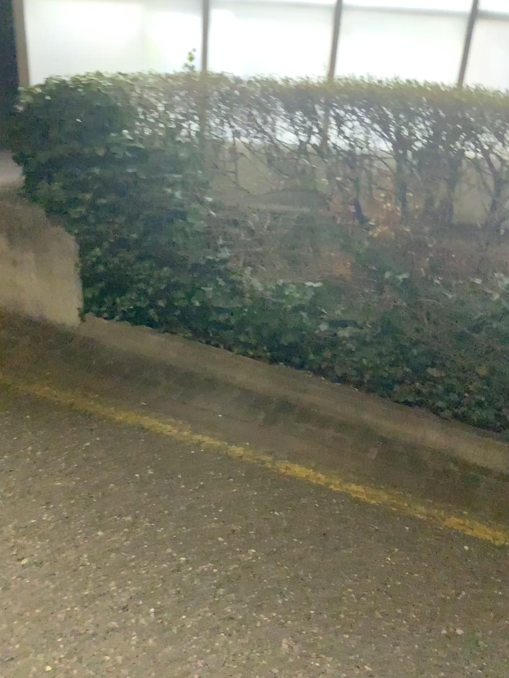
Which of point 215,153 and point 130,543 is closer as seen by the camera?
point 130,543

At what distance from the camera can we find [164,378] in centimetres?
297

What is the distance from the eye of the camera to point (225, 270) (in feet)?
9.98

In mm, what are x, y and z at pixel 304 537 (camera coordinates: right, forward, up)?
(185, 2027, -742)

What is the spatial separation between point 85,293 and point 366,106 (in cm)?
196

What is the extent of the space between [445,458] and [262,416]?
2.83 feet

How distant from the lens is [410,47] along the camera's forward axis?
3195mm

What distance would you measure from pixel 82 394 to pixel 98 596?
3.95 feet

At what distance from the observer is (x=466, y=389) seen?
8.58 ft

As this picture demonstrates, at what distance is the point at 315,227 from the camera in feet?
8.65

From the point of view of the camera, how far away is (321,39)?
127 inches

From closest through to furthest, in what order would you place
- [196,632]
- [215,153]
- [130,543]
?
[196,632], [130,543], [215,153]

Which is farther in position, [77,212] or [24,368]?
[77,212]

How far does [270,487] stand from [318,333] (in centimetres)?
91

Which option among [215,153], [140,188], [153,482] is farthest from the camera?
[140,188]

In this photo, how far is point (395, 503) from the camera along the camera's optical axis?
7.40ft

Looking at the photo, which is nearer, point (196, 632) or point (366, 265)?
point (196, 632)

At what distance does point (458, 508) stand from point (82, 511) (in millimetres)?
1457

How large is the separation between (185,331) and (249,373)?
1.56 feet

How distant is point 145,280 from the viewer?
3109 millimetres

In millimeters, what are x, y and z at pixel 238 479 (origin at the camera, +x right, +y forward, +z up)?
(-60, 2287, -600)

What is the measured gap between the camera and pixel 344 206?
2.62 m

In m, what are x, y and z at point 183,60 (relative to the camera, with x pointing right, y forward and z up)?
(-0.41, 3.30, 1.59)
